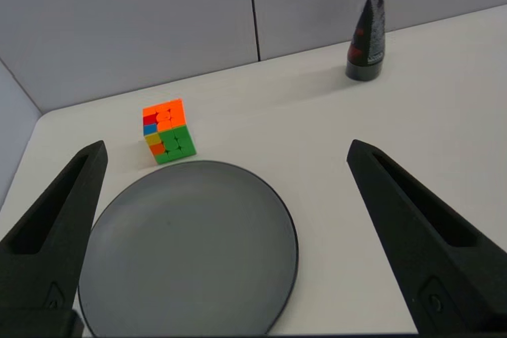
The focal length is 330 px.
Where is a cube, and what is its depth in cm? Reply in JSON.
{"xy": [168, 137], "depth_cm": 40.6}
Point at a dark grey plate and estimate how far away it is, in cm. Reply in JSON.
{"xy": [192, 257], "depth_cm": 33.4}
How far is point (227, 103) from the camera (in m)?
0.495
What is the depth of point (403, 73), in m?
0.457
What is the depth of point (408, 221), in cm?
8.6
